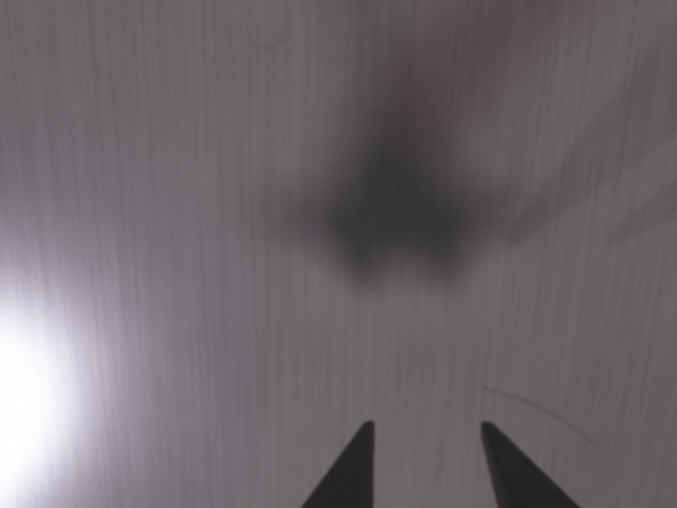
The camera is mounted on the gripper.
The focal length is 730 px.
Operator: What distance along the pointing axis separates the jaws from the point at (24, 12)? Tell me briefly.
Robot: 4.0 centimeters forward.
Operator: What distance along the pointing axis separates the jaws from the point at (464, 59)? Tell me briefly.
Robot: 4.2 centimeters forward.
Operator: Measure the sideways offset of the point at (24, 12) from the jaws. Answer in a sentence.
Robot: It's 9.0 centimeters left.
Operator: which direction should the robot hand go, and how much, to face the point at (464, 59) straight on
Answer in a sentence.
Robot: Jog 0.9 centimeters right and 7.2 centimeters up.
